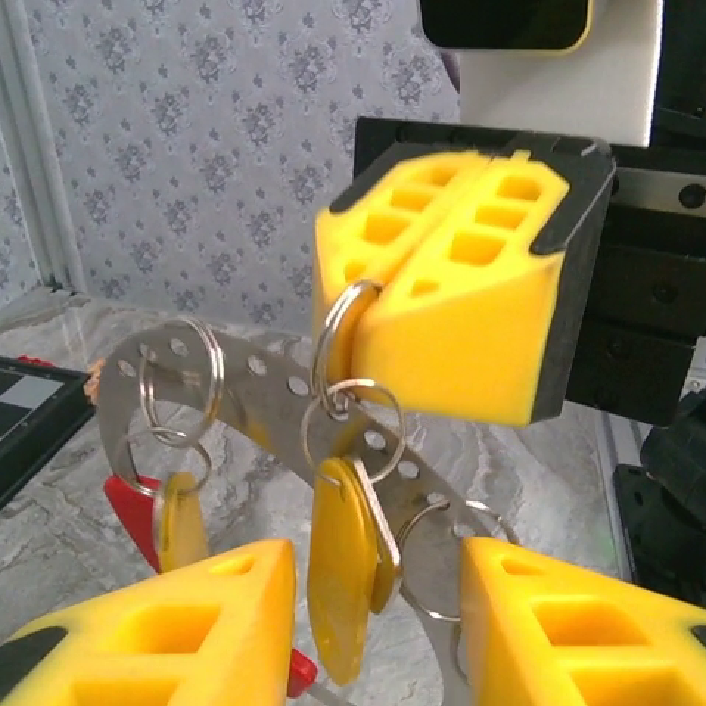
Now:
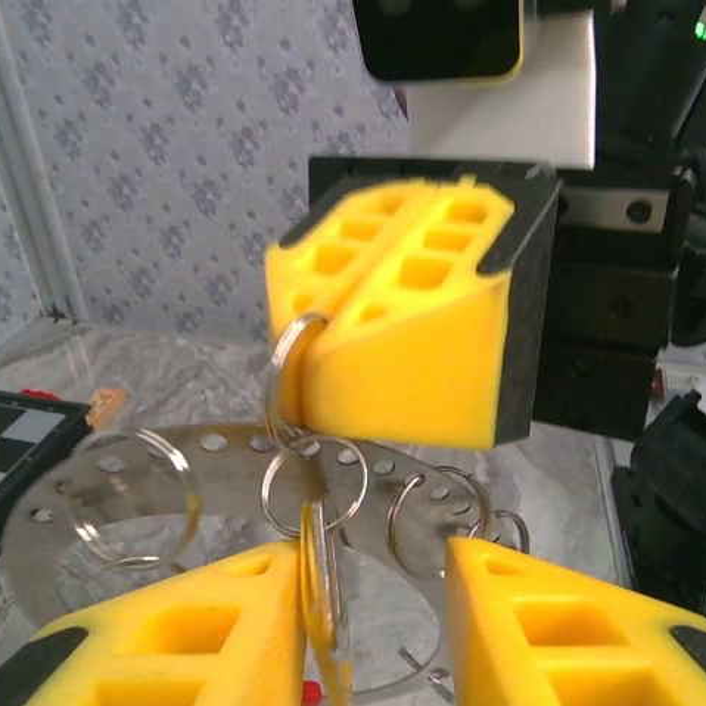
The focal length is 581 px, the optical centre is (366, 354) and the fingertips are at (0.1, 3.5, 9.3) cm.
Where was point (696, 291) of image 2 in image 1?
out of view
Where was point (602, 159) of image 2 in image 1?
[657, 138]
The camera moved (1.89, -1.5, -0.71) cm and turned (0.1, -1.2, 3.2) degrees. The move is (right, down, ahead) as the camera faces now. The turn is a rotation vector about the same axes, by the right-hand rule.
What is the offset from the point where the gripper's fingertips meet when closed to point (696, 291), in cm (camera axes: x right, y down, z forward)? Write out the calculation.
Match in image 1: out of view, so can't triangulate
Depth ≈ 22.8 cm
Right of the camera ≈ 13.1 cm
Down from the camera ≈ -2.5 cm
From the fingertips = (right, down, depth) - fingertips = (13.1, -2.5, 22.8) - (0.1, 3.5, 9.3) = (13.0, -6.0, 13.5) cm
Between the fingers? no
